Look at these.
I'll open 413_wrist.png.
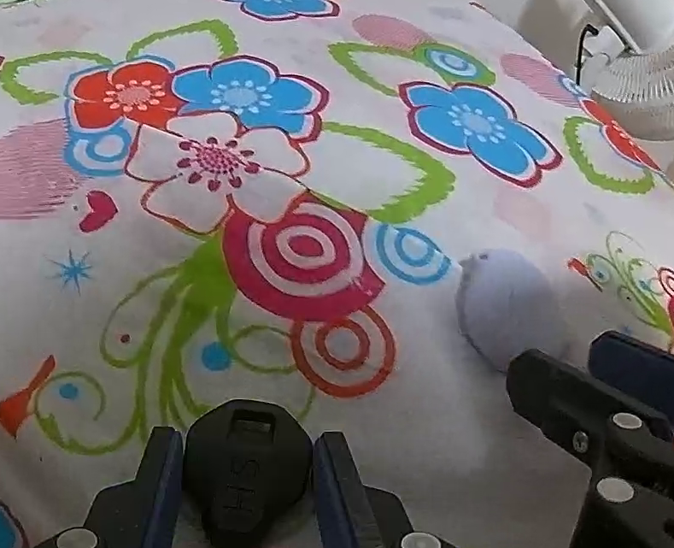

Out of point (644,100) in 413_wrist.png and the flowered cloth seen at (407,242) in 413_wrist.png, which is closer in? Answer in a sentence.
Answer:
Between point (644,100) in 413_wrist.png and the flowered cloth seen at (407,242) in 413_wrist.png, the one that comes first in depth is the flowered cloth seen at (407,242) in 413_wrist.png.
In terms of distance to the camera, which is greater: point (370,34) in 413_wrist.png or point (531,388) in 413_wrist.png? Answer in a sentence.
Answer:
Comparing point (370,34) in 413_wrist.png with point (531,388) in 413_wrist.png, the object at greater depth is point (370,34) in 413_wrist.png.
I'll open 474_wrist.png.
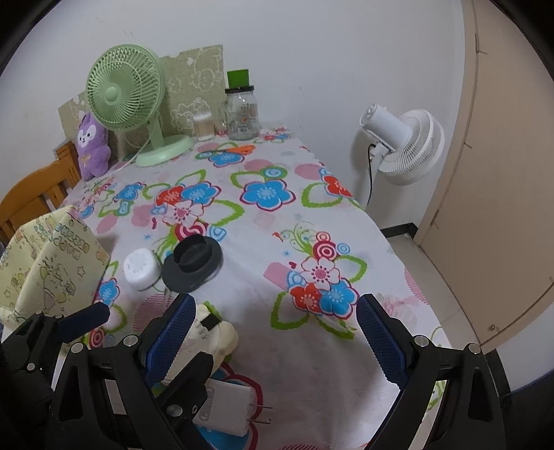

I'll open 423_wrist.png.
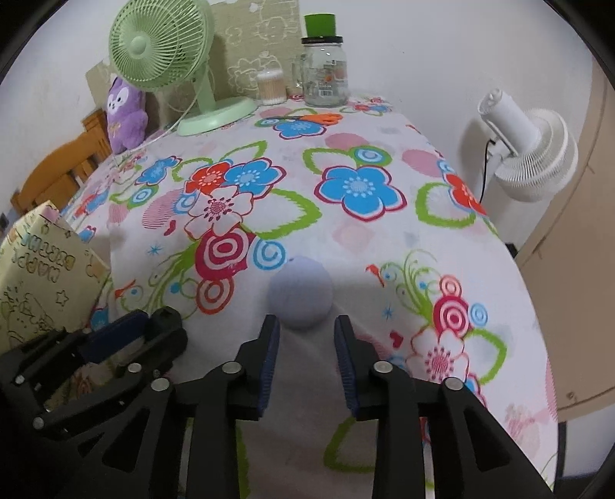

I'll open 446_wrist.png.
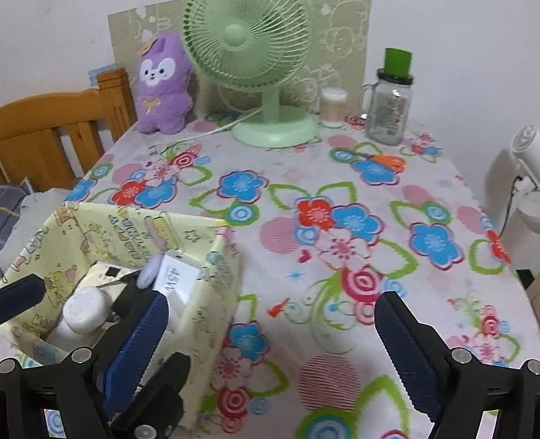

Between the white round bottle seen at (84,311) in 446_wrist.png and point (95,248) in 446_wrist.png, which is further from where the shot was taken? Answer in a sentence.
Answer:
Between point (95,248) in 446_wrist.png and the white round bottle seen at (84,311) in 446_wrist.png, the greater distance from the camera belongs to point (95,248) in 446_wrist.png.
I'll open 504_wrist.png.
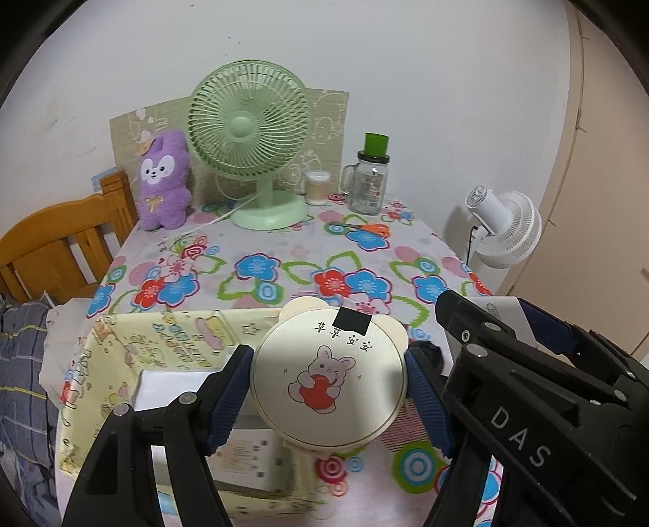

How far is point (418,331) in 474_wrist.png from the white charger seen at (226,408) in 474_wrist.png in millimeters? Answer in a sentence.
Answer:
Going straight from point (418,331) in 474_wrist.png to the white charger seen at (226,408) in 474_wrist.png covers 176 mm.
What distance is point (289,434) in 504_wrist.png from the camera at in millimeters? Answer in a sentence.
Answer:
Measured from the camera, point (289,434) in 504_wrist.png is 97 mm away.
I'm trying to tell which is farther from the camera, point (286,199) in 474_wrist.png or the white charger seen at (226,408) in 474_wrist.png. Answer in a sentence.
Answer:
Checking point (286,199) in 474_wrist.png against the white charger seen at (226,408) in 474_wrist.png, the farther from the camera turns out to be point (286,199) in 474_wrist.png.
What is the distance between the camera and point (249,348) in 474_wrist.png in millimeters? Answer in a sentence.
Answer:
Point (249,348) in 474_wrist.png has a depth from the camera of 159 mm.
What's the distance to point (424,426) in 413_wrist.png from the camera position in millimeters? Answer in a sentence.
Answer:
Point (424,426) in 413_wrist.png sits 138 mm from the camera.
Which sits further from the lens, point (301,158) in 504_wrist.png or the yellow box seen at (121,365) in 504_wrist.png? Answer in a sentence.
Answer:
Of the pair the yellow box seen at (121,365) in 504_wrist.png and point (301,158) in 504_wrist.png, the one farther out is point (301,158) in 504_wrist.png.
